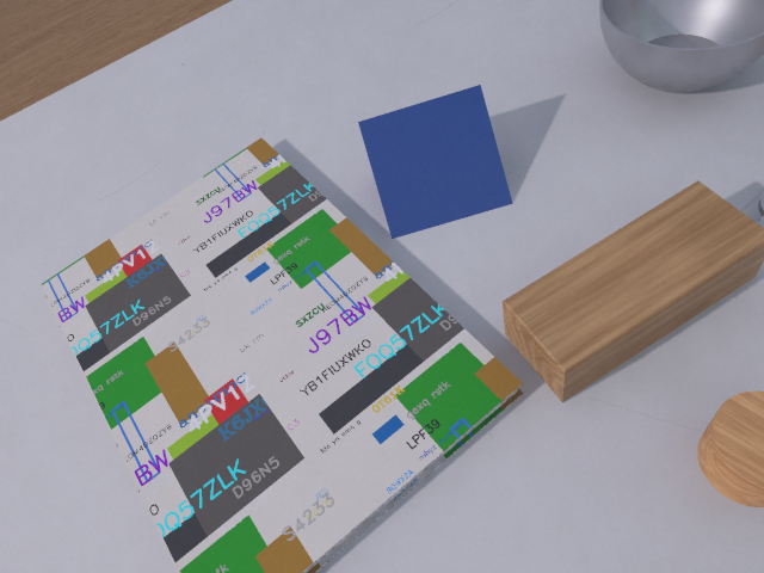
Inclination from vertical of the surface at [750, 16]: 31°
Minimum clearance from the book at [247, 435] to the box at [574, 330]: 10 millimetres
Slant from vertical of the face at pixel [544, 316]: 90°
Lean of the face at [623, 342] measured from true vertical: 1°
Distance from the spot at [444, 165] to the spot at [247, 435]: 165 millimetres
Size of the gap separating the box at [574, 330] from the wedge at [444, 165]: 61 millimetres
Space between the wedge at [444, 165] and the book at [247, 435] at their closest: 12 millimetres
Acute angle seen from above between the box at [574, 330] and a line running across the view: 29°
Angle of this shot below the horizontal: 54°
